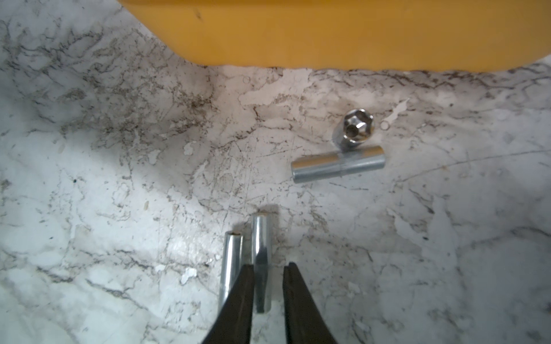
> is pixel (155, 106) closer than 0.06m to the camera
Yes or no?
No
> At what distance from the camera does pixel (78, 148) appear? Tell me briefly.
Roughly 0.138m from the viewpoint.
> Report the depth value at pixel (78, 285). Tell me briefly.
It's about 0.126m away.
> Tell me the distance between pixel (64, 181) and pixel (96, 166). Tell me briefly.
Looks like 0.027m.
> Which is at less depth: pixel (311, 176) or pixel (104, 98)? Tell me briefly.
That would be pixel (311, 176).
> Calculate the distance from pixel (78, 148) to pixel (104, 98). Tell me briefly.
It's about 0.038m.
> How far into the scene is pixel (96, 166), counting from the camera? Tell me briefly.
Around 0.134m.
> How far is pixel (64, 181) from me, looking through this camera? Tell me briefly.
Approximately 0.137m.
